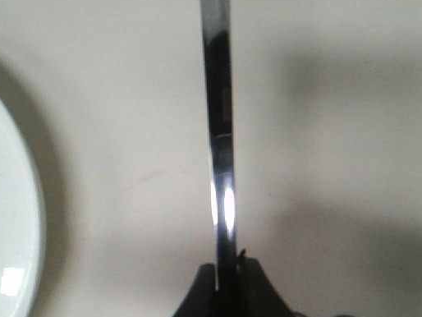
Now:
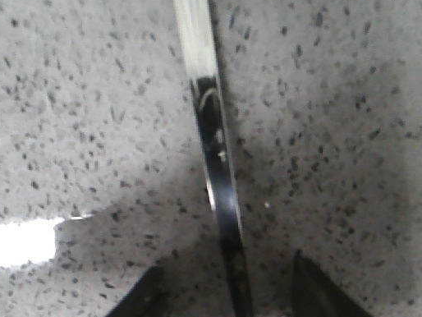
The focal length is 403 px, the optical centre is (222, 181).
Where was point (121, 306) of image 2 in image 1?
on the gripper
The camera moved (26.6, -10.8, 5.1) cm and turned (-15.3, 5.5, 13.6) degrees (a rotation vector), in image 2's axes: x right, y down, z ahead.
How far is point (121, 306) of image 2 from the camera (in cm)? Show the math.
In image 1: it moves with the camera, so can't triangulate
Depth by eye: about 9.0 cm
